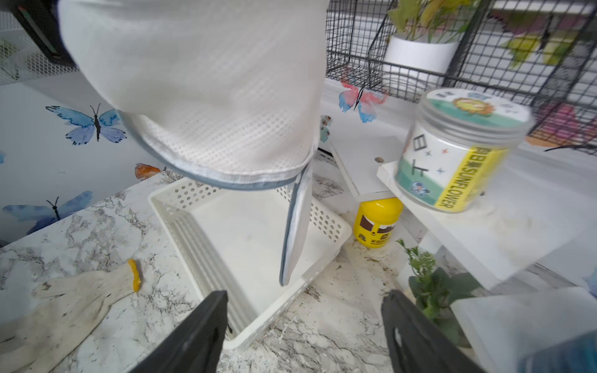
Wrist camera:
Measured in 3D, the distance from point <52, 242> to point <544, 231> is 31.2 inches.
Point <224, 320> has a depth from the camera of 3.7 inches.
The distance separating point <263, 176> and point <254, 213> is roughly 14.2 inches.
